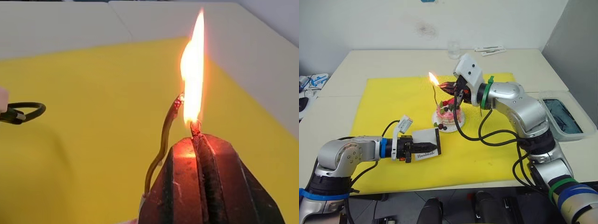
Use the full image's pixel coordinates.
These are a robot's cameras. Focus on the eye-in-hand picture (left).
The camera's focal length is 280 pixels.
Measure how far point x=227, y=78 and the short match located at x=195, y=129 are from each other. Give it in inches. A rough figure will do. Best guess: 16 inches.
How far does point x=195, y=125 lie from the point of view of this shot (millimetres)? I'd estimate 98 millimetres.
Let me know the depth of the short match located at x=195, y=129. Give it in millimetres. Roughly 96 millimetres from the viewpoint.
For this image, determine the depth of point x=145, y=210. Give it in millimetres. I'd say 65 millimetres.
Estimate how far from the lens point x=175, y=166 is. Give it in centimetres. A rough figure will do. Roughly 7 centimetres from the viewpoint.
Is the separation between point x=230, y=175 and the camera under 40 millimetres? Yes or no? no
